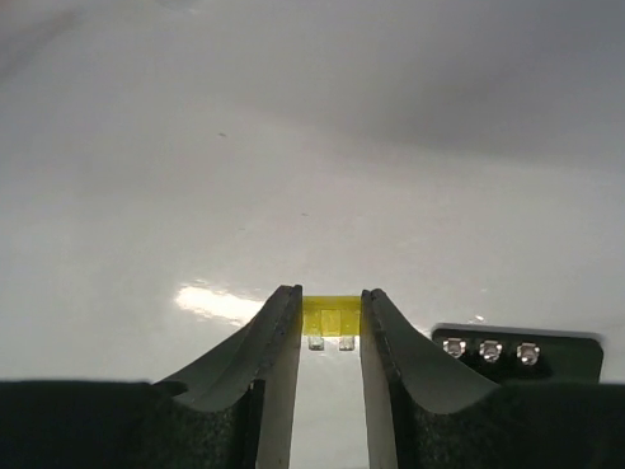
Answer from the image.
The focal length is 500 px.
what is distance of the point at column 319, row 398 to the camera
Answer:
Roughly 24.0 cm
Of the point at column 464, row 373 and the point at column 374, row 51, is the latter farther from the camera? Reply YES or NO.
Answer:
YES
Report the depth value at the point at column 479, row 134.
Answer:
Roughly 18.6 cm
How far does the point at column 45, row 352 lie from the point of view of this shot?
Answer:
Roughly 27.0 cm
